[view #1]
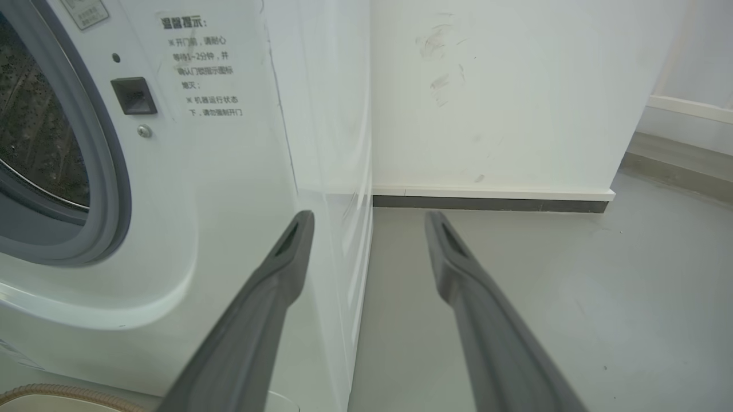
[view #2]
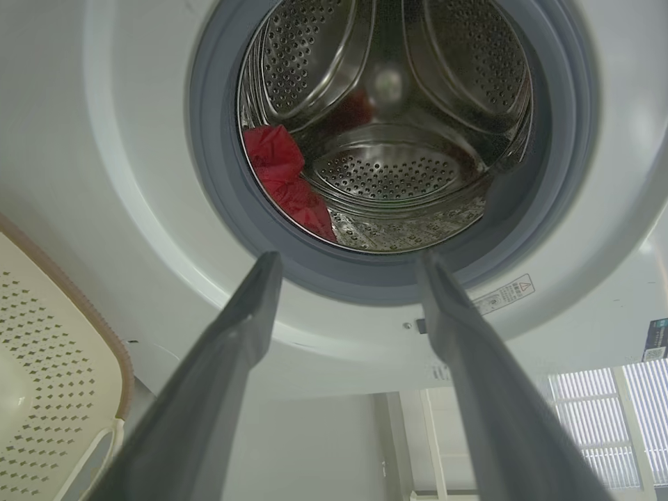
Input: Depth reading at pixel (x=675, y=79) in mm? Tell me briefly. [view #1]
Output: Somewhere near 995mm.
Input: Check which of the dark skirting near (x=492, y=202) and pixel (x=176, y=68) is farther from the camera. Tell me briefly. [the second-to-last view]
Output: The dark skirting near (x=492, y=202) is more distant.
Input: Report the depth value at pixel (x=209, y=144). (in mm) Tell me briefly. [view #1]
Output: It's about 160mm away.
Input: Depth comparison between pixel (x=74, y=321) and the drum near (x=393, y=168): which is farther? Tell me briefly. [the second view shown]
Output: The drum near (x=393, y=168), I'd say.
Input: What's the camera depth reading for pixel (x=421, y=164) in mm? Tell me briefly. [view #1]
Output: About 819mm.
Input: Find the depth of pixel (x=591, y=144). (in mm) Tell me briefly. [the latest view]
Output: I'd estimate 261mm.
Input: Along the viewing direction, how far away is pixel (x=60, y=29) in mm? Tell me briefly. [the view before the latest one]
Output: It's about 153mm away.
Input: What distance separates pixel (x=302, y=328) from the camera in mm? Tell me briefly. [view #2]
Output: I'd say 436mm.
